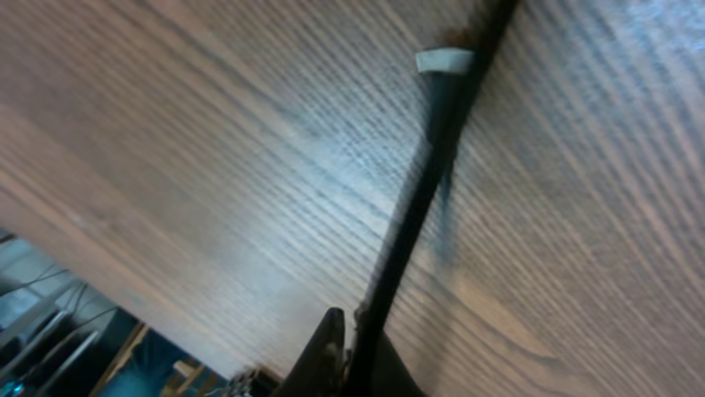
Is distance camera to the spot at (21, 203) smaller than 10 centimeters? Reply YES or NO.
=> NO
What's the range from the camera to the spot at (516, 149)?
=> 11.5 centimeters
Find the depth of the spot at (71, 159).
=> 19.3 centimeters
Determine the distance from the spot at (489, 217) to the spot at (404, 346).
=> 10.4 centimeters
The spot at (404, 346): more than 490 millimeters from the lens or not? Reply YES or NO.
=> NO
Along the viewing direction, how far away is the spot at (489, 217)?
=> 13.4 centimeters
